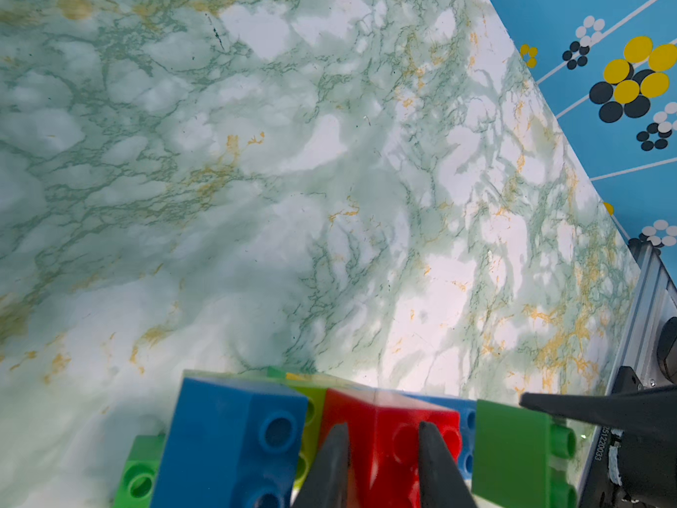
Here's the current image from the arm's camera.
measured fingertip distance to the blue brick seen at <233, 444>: 0.038 metres
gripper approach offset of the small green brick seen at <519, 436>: 0.016 metres
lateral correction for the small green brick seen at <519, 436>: right by 0.051 metres
